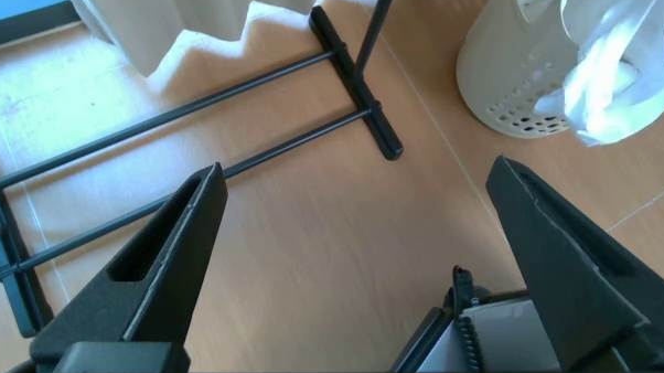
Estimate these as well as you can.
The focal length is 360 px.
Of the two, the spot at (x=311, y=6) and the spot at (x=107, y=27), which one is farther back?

The spot at (x=311, y=6).

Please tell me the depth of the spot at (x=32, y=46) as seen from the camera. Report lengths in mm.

752 millimetres.

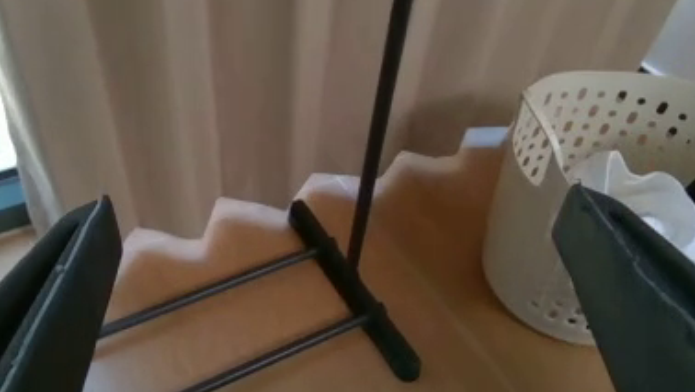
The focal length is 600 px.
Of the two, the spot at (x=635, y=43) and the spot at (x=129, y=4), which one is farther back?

The spot at (x=635, y=43).

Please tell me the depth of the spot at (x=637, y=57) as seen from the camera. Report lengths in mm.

1482 millimetres.

